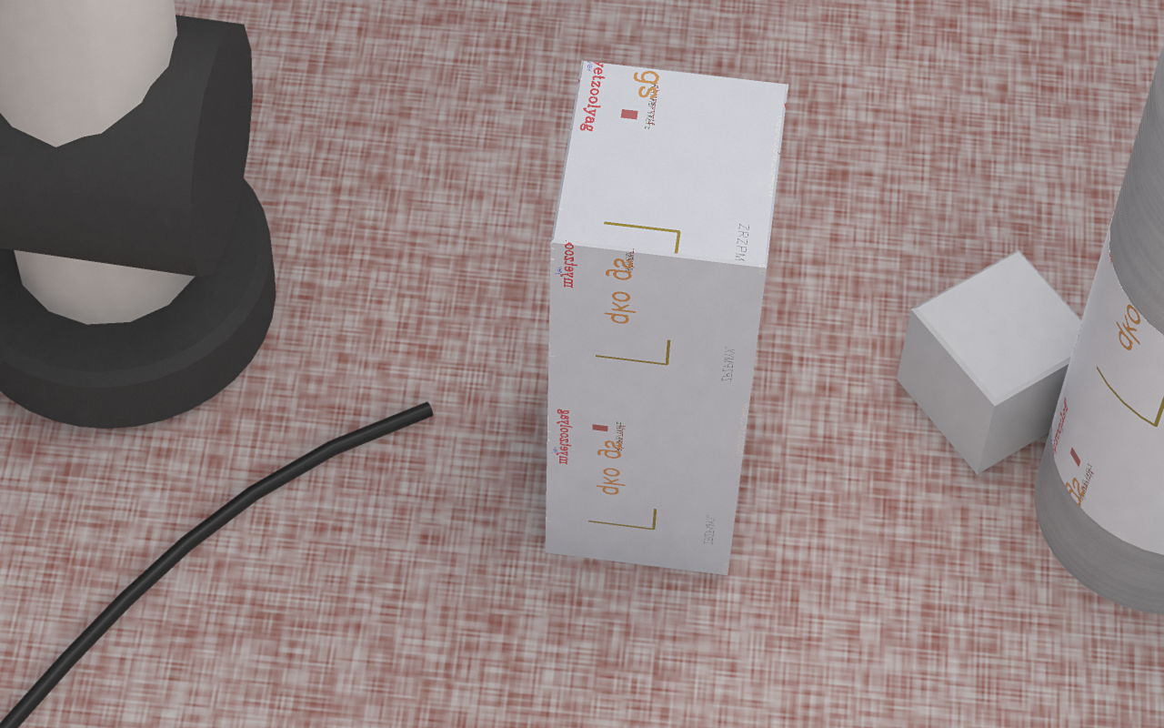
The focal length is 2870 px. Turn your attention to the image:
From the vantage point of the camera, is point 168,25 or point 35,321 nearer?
point 168,25

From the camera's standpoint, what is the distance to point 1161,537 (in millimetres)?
958

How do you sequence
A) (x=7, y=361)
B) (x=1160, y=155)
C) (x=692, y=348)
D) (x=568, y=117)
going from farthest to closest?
(x=568, y=117) > (x=7, y=361) > (x=692, y=348) > (x=1160, y=155)

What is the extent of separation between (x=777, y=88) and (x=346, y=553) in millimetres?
241

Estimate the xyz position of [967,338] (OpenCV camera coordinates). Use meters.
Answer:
(0.135, -0.009, 1.003)

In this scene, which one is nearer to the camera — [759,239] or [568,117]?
[759,239]

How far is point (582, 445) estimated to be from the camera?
94.4cm

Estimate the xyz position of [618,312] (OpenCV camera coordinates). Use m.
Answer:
(0.011, -0.016, 0.878)

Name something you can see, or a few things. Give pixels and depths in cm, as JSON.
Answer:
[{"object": "cube", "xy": [990, 359], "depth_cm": 99.8}]

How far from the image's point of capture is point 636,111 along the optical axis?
879 mm

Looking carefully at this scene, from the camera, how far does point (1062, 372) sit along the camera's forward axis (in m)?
1.003

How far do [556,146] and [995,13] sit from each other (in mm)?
189

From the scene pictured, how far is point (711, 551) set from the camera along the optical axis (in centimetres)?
99.1

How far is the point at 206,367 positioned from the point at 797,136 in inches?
9.95

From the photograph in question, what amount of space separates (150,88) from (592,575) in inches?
9.01

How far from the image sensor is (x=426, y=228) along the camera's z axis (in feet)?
3.557

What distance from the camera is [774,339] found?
3.476 feet

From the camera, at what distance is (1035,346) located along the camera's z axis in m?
1.002
